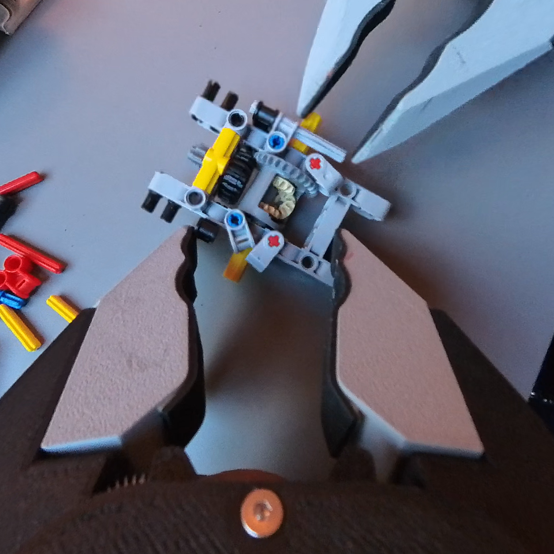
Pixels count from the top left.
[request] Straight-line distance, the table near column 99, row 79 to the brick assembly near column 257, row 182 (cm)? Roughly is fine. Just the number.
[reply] 10
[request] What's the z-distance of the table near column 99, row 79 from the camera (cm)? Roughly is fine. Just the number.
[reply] 17
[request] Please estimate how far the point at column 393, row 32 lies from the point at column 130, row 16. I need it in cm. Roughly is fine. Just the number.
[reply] 13
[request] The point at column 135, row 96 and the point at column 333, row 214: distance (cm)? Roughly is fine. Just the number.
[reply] 11
